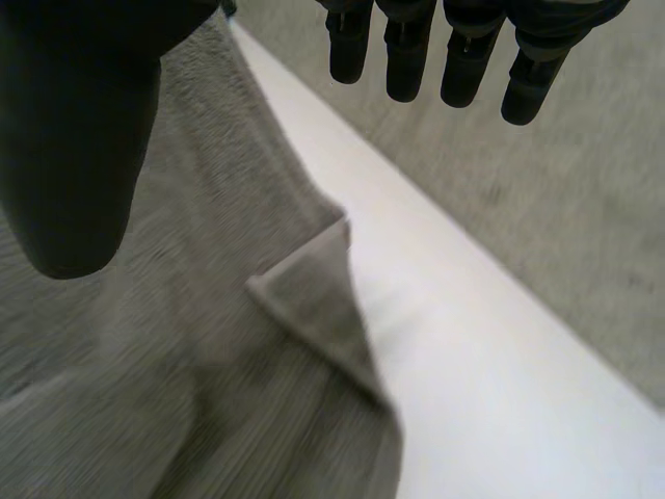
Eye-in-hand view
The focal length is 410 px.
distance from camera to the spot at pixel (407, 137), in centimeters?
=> 65.6cm
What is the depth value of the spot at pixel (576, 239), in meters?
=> 0.549m
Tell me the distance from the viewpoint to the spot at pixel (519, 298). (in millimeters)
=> 575mm
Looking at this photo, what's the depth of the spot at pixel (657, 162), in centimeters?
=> 47.5cm
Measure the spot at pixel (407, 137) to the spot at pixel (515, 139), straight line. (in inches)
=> 6.5in
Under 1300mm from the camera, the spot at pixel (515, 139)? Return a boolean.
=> true
